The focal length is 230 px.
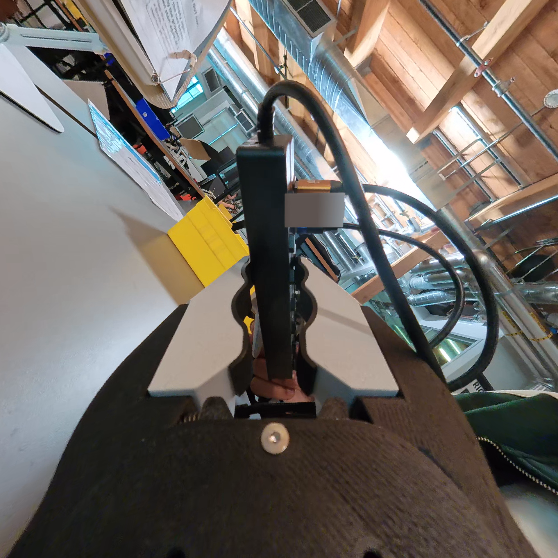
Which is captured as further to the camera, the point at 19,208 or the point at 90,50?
the point at 90,50

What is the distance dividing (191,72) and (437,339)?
0.491 metres

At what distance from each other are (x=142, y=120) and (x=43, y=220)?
2323 millimetres

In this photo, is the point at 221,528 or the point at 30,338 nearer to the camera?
the point at 221,528

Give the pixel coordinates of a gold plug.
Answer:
[314,185]

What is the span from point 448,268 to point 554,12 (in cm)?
289.4

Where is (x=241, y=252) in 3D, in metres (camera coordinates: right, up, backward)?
(-0.068, 0.047, -0.423)

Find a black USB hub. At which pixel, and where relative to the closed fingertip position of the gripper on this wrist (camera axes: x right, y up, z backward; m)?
[265,229], offset (-0.006, 0.009, 0.041)

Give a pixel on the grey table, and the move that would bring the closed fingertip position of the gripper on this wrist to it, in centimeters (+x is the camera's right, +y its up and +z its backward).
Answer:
(66, 286), offset (-14.3, -2.0, -0.5)

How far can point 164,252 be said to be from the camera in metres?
0.363

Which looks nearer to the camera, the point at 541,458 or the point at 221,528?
the point at 221,528

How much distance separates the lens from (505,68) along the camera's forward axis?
201.6cm

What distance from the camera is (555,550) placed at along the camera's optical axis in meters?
0.170

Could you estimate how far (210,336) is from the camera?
0.079 meters

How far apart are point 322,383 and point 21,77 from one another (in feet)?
1.646

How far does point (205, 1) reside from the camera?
312mm

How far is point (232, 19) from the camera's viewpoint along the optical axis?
495.8cm

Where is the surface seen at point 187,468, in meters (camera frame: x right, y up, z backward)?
(-0.018, -0.037, -0.046)

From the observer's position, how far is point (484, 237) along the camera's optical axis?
290.5 centimetres

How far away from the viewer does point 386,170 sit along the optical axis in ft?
9.038

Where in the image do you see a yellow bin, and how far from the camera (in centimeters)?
(205, 241), 42.4 centimeters
